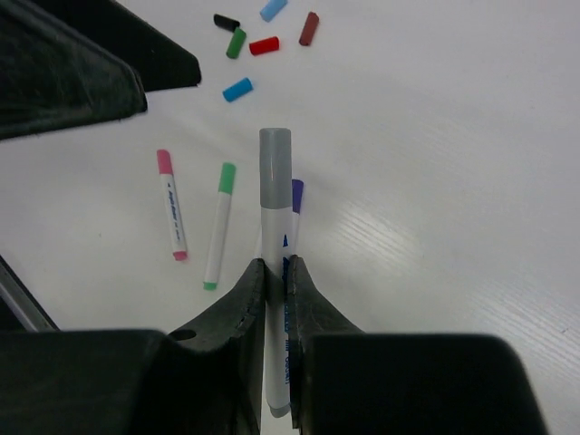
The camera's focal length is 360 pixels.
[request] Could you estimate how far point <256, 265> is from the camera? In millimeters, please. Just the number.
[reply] 133
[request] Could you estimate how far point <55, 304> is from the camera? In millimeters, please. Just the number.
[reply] 392
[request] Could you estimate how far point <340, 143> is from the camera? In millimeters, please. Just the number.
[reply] 321
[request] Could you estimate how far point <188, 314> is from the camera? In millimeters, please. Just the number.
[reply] 336
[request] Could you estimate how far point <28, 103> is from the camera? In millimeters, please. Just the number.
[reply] 83
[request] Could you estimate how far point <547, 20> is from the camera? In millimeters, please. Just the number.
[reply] 285
